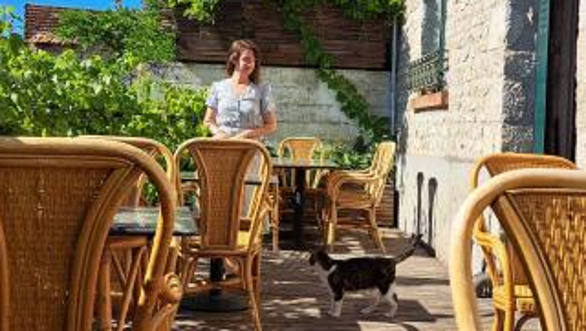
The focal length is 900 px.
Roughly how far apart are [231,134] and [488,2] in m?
2.04

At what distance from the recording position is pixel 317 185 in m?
8.71

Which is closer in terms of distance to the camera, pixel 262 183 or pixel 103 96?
pixel 262 183

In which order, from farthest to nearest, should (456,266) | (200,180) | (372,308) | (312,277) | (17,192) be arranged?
(312,277) > (372,308) > (200,180) > (17,192) > (456,266)

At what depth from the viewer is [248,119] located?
581cm

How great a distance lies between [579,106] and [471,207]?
3.44 metres

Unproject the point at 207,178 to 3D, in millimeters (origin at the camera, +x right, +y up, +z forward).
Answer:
(-393, -59, 4180)

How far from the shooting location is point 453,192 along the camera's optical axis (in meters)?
6.72

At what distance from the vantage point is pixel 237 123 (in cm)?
582

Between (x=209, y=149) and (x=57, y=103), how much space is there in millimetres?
1064

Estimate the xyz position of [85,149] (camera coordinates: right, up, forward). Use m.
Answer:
(-0.39, 0.03, 1.71)

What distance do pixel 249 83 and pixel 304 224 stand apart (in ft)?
11.4

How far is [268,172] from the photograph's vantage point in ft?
13.9

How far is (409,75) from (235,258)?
5065 mm

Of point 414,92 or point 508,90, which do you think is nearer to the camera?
point 508,90

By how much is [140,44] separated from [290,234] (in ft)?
8.81

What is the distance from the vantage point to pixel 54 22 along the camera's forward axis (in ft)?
33.7

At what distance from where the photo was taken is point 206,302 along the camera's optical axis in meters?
4.96

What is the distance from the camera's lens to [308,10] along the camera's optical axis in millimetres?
9847

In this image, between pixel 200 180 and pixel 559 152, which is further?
pixel 559 152

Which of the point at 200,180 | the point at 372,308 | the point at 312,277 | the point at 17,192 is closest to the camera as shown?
the point at 17,192

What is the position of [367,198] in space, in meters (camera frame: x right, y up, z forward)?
(0.60, -0.27, 7.27)

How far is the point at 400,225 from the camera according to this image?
364 inches
